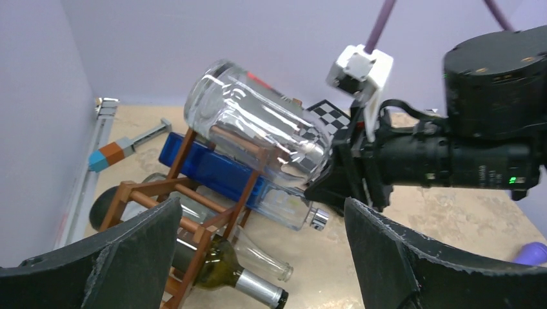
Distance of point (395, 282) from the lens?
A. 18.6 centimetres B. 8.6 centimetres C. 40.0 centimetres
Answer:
B.
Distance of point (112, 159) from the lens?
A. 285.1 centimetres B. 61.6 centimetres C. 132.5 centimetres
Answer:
B.
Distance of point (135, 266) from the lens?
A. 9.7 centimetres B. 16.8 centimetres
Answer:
A.
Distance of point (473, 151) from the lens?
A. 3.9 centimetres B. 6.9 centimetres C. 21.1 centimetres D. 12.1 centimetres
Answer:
C.
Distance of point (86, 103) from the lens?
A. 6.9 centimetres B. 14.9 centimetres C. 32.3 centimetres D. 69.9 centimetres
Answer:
D.
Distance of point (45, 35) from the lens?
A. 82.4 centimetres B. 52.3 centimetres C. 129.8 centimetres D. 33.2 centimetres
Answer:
B.
